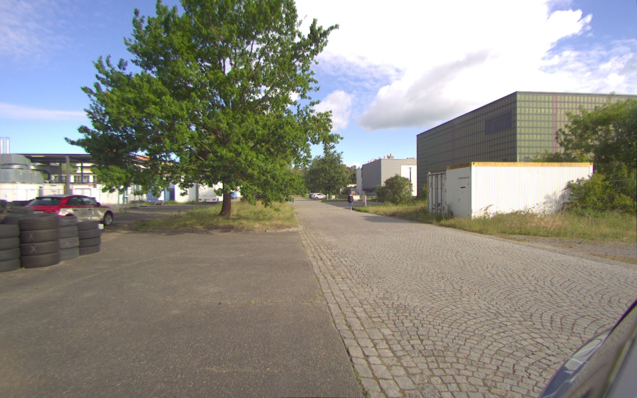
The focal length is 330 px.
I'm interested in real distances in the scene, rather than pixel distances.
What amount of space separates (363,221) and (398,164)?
5852cm

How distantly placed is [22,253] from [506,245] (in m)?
11.6

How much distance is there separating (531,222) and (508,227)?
0.89m

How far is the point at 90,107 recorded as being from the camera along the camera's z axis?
45.3ft

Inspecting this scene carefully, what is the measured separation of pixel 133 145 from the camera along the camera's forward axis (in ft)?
40.2

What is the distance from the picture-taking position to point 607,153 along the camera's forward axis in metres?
18.5

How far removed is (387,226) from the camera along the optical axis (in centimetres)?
1480

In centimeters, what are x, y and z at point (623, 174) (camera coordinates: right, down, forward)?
(1463, -93, 1560)

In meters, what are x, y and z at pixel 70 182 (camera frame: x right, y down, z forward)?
(-38.24, -1.94, 51.56)

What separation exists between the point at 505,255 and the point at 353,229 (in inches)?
268

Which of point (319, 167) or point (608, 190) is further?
point (319, 167)

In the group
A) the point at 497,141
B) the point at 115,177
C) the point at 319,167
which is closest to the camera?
the point at 115,177

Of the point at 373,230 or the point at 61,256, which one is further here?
the point at 373,230

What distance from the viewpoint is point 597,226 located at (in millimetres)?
11648

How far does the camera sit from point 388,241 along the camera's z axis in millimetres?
10258

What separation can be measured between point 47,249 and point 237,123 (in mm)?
8557

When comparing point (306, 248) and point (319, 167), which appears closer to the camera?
point (306, 248)

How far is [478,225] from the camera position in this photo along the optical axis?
12867 millimetres

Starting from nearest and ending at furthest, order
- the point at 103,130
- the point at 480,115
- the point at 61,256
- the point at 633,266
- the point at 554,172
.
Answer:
the point at 633,266 → the point at 61,256 → the point at 103,130 → the point at 554,172 → the point at 480,115

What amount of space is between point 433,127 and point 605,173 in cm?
3397

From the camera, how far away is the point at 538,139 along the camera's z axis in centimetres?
3049

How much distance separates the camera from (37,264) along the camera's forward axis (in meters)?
6.87

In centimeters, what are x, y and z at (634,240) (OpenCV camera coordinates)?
(911, 123, 936)
